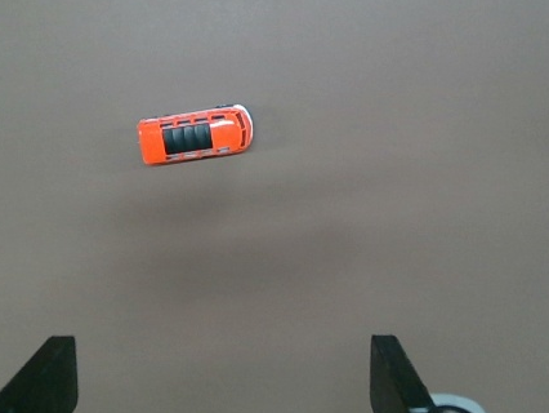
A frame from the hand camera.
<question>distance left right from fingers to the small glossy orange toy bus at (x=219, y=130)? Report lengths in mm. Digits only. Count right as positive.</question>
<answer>-29</answer>
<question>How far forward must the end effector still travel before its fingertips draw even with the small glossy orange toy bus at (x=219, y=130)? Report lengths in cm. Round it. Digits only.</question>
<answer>37</answer>
